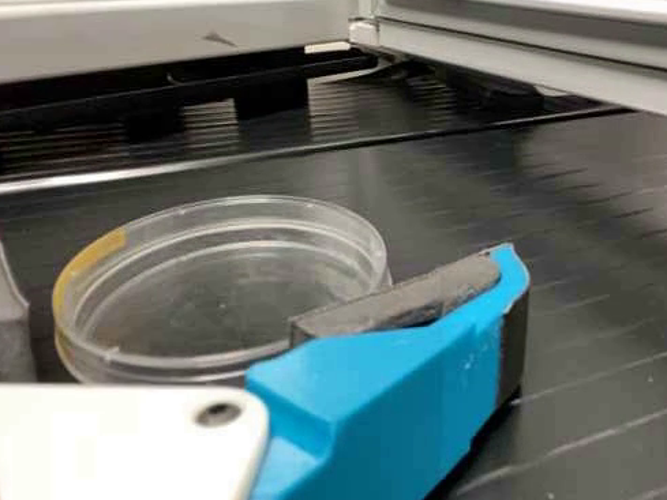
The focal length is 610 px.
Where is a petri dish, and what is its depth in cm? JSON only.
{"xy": [183, 297], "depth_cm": 19.7}
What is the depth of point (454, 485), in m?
0.13
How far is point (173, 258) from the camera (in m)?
0.21
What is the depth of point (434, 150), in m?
0.34
